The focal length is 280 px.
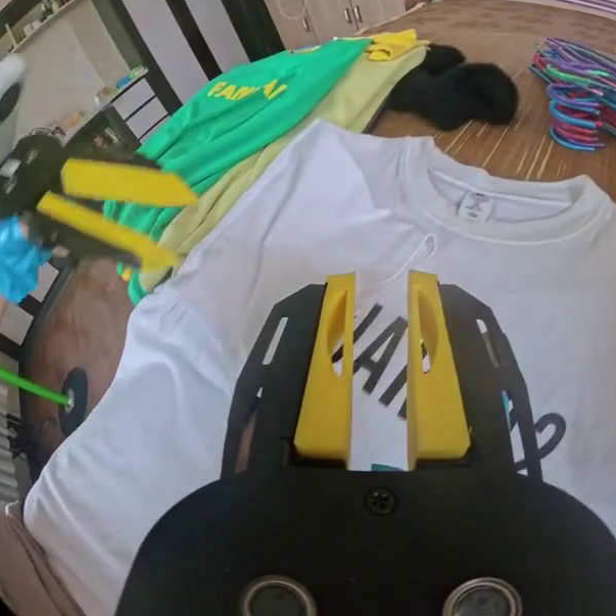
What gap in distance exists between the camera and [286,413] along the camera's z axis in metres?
0.07

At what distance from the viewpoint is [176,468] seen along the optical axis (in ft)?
1.09

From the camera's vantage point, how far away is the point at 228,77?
0.83 metres

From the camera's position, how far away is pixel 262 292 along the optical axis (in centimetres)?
40.5

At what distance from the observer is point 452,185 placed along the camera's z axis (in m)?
0.37

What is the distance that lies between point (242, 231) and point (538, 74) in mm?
860

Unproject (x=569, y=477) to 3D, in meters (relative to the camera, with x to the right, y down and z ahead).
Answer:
(0.234, 0.177, 0.169)

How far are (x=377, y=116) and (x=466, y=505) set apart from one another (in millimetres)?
687

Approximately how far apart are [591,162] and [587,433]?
1.542ft

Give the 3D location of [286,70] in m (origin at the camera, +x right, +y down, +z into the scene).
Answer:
(-0.110, -0.715, 0.703)

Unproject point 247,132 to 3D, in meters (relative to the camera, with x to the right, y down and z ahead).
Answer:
(-0.128, -0.318, 0.473)

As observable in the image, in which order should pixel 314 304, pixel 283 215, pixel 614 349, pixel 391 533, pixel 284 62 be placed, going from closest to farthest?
1. pixel 391 533
2. pixel 314 304
3. pixel 614 349
4. pixel 283 215
5. pixel 284 62

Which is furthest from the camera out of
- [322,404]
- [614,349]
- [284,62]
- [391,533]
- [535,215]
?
[284,62]

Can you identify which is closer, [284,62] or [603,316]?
[603,316]

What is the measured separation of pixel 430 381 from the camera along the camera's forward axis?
0.233 ft

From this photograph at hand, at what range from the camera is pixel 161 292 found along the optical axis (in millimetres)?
438

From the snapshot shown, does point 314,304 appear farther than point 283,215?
No

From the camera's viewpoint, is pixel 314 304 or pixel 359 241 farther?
pixel 359 241

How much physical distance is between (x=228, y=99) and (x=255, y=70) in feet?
0.53

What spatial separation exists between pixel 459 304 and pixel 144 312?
0.49m

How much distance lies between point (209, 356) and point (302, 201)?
0.27 meters

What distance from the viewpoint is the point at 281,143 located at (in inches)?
19.09

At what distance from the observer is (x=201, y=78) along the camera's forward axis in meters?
3.01
